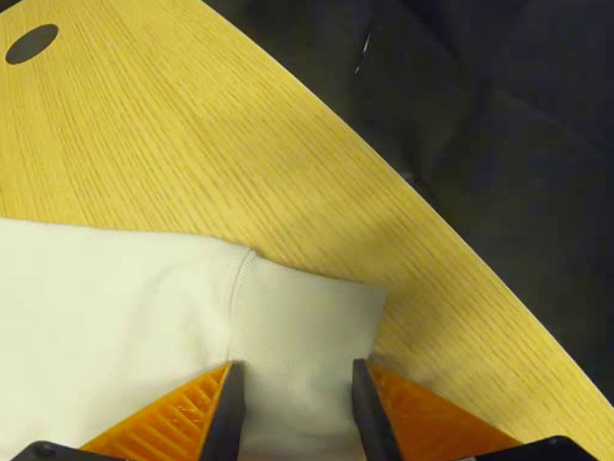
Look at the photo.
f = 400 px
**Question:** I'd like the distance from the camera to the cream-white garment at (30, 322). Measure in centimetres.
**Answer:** 14.4

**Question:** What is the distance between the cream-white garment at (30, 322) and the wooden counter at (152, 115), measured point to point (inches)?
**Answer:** 5.5

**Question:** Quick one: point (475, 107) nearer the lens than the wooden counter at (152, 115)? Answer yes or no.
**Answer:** No

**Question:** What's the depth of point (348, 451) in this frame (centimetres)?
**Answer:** 12.3

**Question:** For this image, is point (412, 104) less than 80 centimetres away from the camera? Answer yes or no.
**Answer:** Yes

